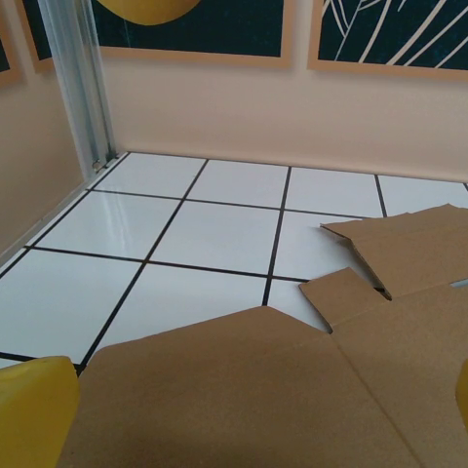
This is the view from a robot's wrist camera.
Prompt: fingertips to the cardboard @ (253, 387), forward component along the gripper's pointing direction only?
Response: Roughly 83 millimeters.

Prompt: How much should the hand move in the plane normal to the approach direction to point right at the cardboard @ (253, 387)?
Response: Left 6 millimeters / down 95 millimeters.

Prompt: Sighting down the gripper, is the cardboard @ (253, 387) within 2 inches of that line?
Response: No.

